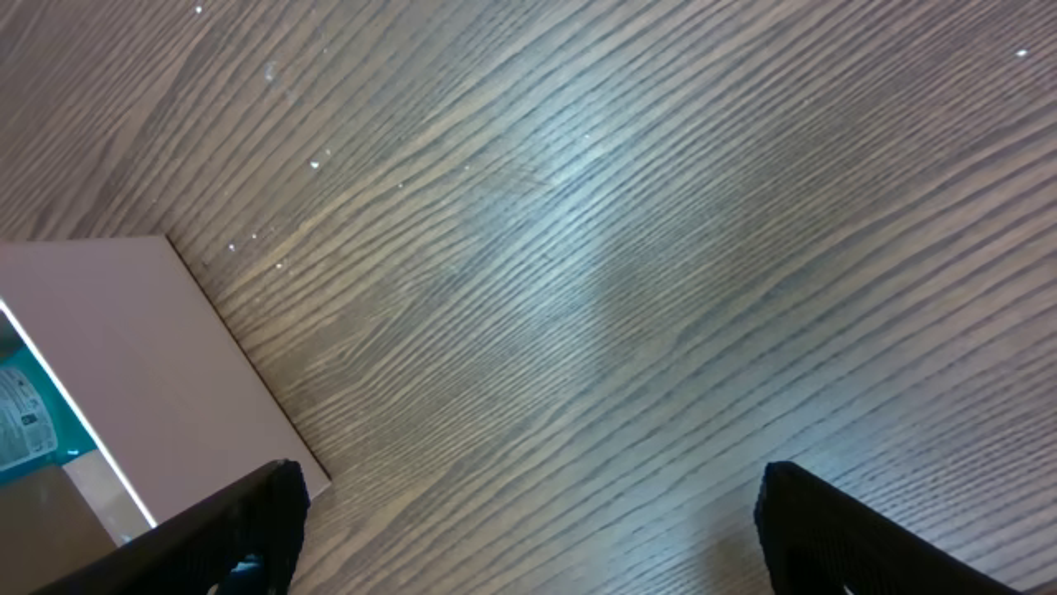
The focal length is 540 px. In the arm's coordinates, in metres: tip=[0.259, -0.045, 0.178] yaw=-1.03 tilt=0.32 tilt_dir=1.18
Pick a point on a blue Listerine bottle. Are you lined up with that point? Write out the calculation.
Blue Listerine bottle: at (45, 438)
Where the gripper would land: (597, 303)
Error right in the picture ≈ -0.314 m
Error up in the picture ≈ -0.086 m
Picture right, in the arm's axes = (cos(yaw), sin(yaw)) = (cos(-1.03), sin(-1.03)) = (0.515, -0.857)
Picture up, in the arm's axes = (-sin(yaw), cos(yaw)) = (0.857, 0.515)
Move = error right · picture right + error up · picture up = -0.314 · (0.515, -0.857) + (-0.086) · (0.857, 0.515) = (-0.235, 0.225) m
Goal = tip + move = (0.259, -0.045) + (-0.235, 0.225) = (0.024, 0.180) m
Distance to move = √((-0.235)² + 0.225²) = 0.325 m
Lined up (within 0.02 m)? 0.325 ≥ 0.02, so no
